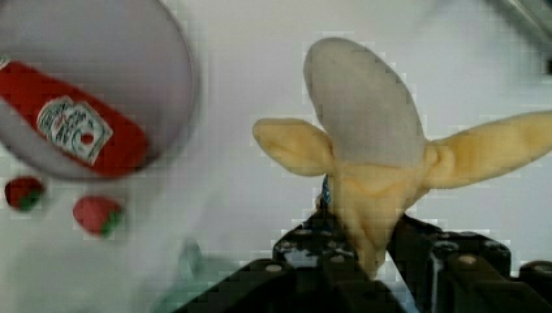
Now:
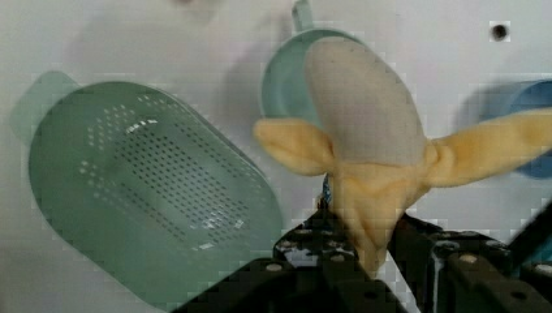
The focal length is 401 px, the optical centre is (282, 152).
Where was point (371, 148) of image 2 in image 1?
moved
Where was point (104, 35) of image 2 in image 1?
out of view
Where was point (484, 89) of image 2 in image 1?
out of view
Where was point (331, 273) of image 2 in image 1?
on the gripper
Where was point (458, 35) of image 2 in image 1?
out of view
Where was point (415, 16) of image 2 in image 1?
out of view
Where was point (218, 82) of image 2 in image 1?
out of view
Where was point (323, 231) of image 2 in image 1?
on the gripper
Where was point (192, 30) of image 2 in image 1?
out of view
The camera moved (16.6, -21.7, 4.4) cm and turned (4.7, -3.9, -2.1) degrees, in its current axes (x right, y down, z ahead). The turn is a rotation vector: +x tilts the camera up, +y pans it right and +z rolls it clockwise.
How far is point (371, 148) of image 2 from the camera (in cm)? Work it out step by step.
In image 1: it moved, so can't triangulate
Depth by eye: about 16.6 cm
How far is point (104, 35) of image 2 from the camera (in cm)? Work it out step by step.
In image 1: out of view, so can't triangulate
Depth by eye: about 43.1 cm
